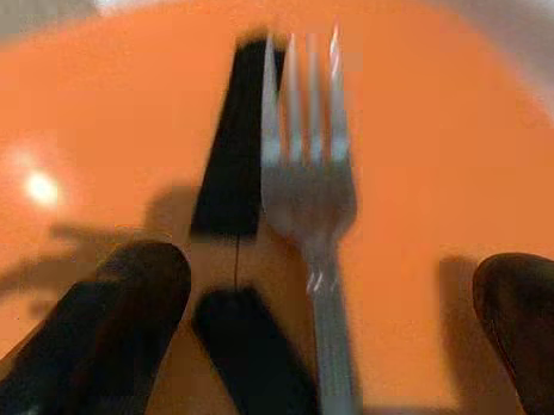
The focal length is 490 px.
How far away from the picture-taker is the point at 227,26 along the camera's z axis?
16.3 cm

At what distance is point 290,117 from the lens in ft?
0.423

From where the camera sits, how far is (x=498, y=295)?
8.9 cm

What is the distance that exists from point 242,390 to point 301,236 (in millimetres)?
36

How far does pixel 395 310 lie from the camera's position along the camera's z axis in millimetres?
105

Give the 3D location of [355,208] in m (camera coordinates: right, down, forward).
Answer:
(0.019, 0.000, 0.116)

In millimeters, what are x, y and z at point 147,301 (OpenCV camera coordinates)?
(-21, 15, 78)

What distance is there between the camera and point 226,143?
13.5 centimetres

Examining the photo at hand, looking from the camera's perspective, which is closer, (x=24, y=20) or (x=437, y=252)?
(x=437, y=252)

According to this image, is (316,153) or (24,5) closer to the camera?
(316,153)

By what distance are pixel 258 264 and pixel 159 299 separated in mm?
34

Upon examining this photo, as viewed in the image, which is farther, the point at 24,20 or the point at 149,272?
the point at 24,20

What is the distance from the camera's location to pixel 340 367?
90 millimetres

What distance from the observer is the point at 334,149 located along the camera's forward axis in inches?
4.89

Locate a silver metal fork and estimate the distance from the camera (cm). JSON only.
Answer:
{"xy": [316, 248], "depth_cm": 10.9}

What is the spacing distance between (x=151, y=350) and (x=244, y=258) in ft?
0.129

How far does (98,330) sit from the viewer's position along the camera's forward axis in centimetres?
6.7

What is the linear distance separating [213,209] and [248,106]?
0.117 ft
